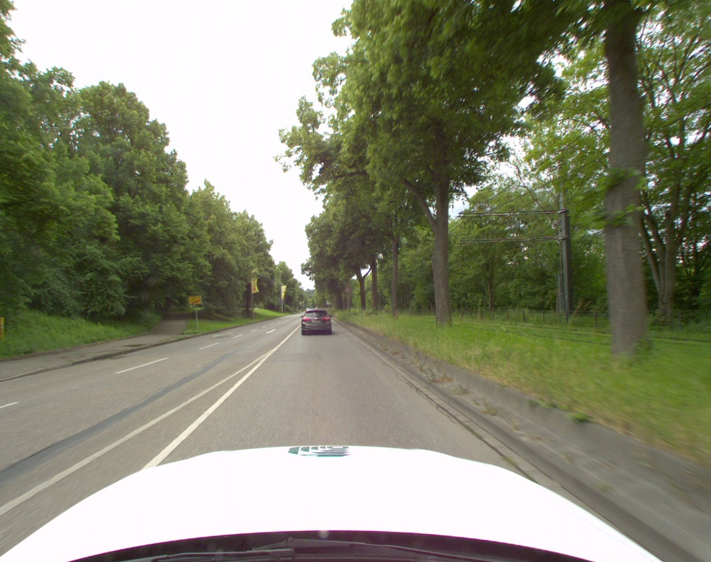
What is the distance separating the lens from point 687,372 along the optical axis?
11.9 feet

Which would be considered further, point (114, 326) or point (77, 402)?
point (114, 326)

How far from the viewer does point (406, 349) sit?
1050cm

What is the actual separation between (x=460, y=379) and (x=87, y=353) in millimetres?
14609

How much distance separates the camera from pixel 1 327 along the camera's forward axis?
14.6 meters

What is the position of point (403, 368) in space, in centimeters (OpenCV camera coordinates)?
(109, 208, 898)

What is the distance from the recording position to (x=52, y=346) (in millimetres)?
14625

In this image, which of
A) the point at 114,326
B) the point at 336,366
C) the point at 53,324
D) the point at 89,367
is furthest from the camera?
the point at 114,326

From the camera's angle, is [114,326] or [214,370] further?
[114,326]

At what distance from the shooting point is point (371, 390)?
6.76 meters

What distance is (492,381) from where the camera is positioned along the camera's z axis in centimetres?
555

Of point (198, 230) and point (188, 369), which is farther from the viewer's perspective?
point (198, 230)

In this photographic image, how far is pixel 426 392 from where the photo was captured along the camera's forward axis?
6.55 m

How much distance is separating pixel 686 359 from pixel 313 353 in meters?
9.51

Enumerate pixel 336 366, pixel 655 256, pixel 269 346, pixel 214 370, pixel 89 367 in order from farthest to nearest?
pixel 655 256
pixel 269 346
pixel 89 367
pixel 336 366
pixel 214 370

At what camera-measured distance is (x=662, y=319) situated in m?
19.7

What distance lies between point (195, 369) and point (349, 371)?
3970 millimetres

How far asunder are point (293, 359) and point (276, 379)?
9.79 ft

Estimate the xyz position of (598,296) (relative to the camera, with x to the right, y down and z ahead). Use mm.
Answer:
(16543, 1162, 27789)

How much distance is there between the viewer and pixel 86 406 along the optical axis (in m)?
5.44

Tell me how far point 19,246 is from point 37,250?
758mm

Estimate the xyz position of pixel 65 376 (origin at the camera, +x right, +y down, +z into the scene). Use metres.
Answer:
(-7.57, 2.44, 8.73)

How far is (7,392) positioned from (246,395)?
5217 mm
